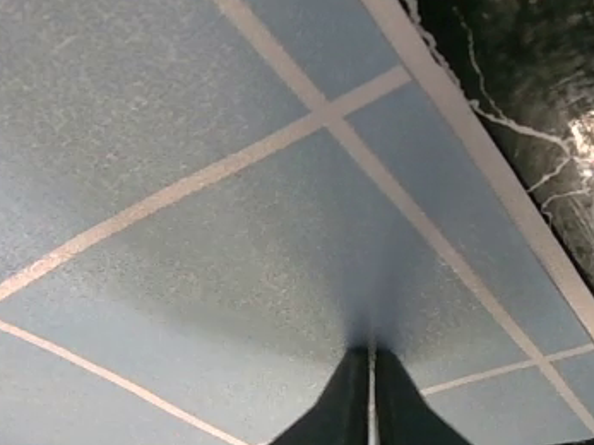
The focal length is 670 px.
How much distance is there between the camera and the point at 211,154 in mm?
103

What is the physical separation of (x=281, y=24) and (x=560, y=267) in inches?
2.70

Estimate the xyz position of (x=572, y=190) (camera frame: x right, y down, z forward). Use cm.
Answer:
(4.4, -0.5, 10.5)

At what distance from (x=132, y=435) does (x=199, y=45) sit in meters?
0.121

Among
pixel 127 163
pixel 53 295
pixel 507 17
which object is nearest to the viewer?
pixel 507 17

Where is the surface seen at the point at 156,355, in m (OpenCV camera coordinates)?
(-0.030, 0.028, 0.145)

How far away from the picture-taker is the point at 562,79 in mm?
89

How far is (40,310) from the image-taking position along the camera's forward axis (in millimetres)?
134

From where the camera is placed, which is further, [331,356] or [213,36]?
[331,356]

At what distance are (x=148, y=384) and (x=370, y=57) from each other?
9.9cm

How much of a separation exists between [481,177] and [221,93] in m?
0.041

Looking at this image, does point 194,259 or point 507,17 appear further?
point 194,259

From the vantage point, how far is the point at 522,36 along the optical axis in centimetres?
8.5

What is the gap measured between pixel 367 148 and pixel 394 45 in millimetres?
18

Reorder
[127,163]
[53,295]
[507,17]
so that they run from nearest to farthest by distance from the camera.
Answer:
[507,17]
[127,163]
[53,295]

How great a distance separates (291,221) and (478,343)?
0.054 meters

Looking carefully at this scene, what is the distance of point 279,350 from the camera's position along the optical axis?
14.3 centimetres

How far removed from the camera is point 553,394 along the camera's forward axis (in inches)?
6.12

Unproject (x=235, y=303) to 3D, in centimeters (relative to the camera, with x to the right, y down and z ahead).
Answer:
(-1.2, 1.6, 13.1)

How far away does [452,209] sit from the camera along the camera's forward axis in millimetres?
109

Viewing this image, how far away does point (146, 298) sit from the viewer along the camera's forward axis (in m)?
0.130

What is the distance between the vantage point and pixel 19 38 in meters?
0.090

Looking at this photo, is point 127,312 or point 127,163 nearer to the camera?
point 127,163
